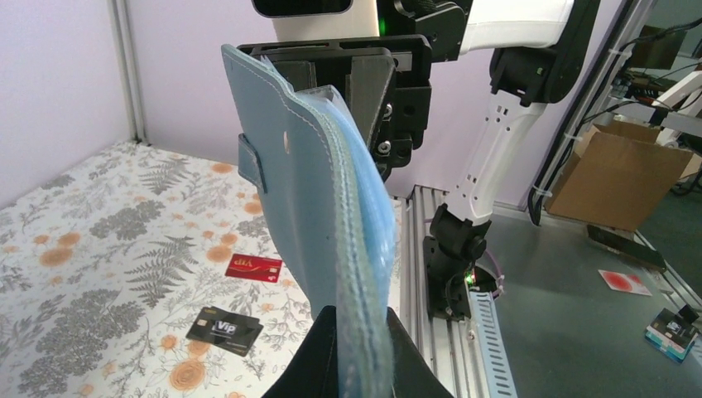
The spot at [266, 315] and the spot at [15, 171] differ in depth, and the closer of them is the spot at [266, 315].
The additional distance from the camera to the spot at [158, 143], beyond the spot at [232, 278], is 363 mm.
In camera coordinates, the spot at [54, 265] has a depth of 535 mm.
